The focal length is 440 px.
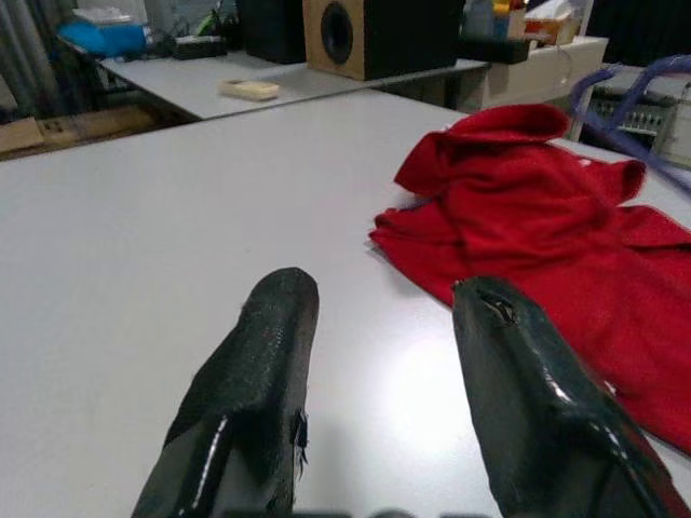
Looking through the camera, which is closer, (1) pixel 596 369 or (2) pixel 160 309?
(1) pixel 596 369

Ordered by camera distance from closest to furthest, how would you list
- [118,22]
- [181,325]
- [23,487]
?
[23,487], [181,325], [118,22]

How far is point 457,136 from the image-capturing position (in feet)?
0.978

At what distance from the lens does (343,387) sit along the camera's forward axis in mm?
228

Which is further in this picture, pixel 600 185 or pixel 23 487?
pixel 600 185

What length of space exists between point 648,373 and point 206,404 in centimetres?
21.0

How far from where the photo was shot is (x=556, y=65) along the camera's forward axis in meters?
1.088

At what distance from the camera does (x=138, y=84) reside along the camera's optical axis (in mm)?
867

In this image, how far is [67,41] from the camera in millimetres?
1109

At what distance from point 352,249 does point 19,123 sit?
3.927 ft

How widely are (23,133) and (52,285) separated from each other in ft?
3.341

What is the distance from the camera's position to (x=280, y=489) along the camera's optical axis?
0.070 m

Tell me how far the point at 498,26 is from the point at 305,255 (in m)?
0.926

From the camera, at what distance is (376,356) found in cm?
24.6

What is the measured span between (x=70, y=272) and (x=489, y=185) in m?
0.307

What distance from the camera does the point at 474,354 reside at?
8.6 cm

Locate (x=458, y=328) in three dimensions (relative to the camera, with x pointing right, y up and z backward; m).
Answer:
(0.024, -0.015, -0.099)

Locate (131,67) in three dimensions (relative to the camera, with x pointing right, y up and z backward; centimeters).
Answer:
(-49.8, 44.5, -101.2)

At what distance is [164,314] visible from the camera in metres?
0.281

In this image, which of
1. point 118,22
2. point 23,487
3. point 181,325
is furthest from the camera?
point 118,22

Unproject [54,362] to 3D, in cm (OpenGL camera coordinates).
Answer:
(-16.5, -5.6, -24.9)

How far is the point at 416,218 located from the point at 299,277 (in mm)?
242

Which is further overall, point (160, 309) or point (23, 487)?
point (160, 309)
